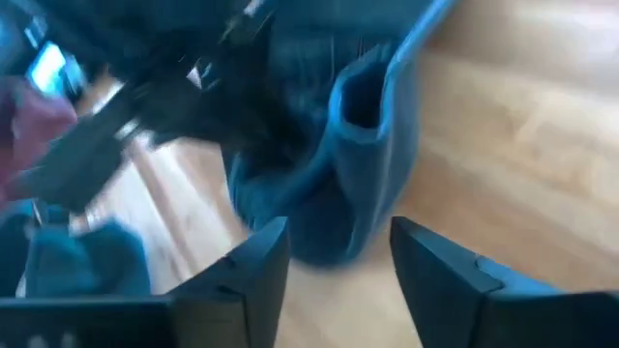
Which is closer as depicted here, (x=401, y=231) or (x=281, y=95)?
(x=401, y=231)

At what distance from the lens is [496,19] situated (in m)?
0.180

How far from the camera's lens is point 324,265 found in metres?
0.175

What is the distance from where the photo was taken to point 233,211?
0.780 feet

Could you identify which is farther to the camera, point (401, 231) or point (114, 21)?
point (114, 21)

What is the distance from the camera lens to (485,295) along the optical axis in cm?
5.8

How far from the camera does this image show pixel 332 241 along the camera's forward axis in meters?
0.165

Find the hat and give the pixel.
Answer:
[363,145]

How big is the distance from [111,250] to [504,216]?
0.840 ft

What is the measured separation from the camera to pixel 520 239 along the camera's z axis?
13.5cm

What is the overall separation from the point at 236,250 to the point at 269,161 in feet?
0.358

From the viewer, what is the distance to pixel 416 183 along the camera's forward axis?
0.557 ft

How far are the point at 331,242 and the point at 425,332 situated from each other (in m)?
0.086

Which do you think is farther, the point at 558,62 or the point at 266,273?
the point at 558,62

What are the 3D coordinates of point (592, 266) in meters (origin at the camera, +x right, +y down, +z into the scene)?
(0.107, 0.035, 0.120)

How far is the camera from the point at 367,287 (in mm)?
163

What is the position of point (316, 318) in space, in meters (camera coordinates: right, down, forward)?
(0.001, 0.078, 0.171)

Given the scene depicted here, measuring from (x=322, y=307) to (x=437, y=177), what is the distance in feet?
0.308
